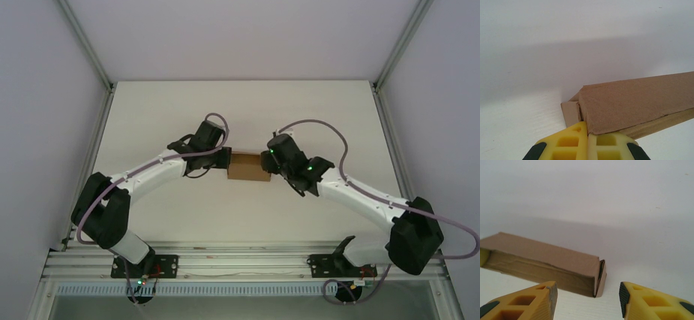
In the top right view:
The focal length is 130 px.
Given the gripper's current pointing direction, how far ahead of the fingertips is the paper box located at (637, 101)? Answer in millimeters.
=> 15 millimeters in the pointing direction.
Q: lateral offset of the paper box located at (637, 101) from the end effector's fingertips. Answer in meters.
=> My estimate is 0.038 meters to the right.
